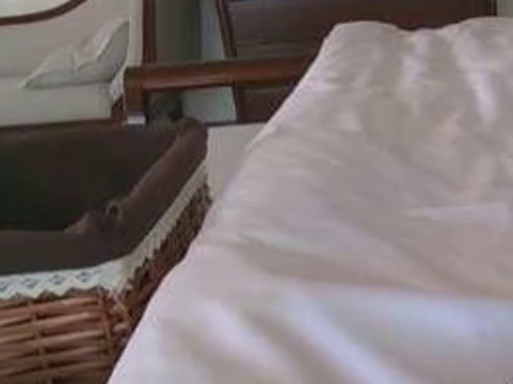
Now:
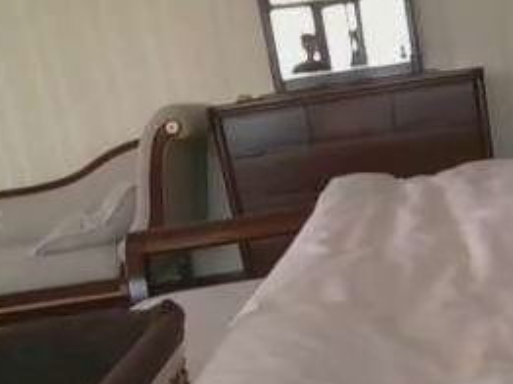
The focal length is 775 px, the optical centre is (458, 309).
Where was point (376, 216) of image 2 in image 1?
[384, 61]
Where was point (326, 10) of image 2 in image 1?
out of view
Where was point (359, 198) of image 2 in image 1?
[365, 44]
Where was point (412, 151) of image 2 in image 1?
[412, 6]
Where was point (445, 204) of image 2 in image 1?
[452, 55]
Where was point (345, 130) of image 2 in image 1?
out of view
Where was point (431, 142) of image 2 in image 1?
out of view
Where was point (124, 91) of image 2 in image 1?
out of view
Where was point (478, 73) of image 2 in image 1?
out of view
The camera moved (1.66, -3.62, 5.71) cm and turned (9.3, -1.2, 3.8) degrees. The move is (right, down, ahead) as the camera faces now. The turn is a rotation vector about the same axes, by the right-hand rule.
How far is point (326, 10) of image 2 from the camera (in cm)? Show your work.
Match in image 1: out of view, so can't triangulate
Estimated depth ~ 342.5 cm
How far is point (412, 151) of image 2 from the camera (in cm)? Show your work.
Match in image 1: (412, 6)
Lens distortion: small
Without the rotation = (412, 6) rotated by (-9.3, 1.2, -3.8) degrees = (415, 147)
Parallax in y = 147 - 151 = -4 px, too small to triangulate
Estimated depth ~ 318.8 cm
